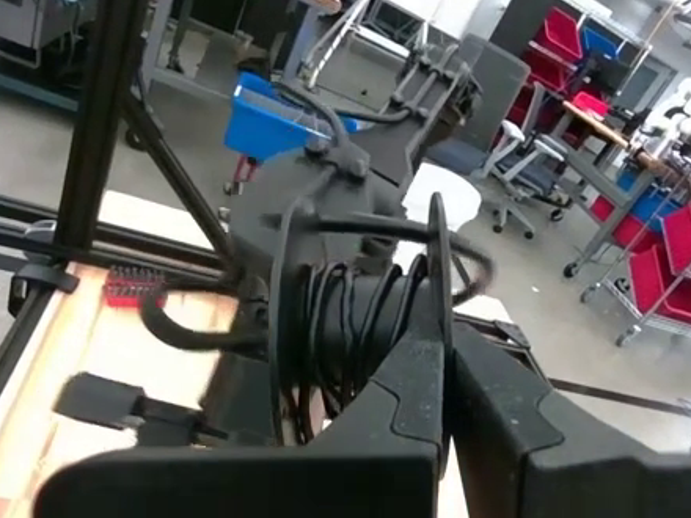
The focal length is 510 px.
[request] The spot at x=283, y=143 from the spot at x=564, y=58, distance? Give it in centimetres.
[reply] My estimate is 331.3 cm.
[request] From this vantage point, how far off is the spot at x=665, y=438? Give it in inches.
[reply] Roughly 91.8 in from the viewpoint.
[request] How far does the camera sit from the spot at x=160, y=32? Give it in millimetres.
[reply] That's 2225 mm.
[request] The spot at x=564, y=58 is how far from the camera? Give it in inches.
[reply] 166.5 in or so.
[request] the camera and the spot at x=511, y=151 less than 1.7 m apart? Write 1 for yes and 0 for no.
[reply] 0
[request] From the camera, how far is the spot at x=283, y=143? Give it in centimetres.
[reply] About 206.5 cm.
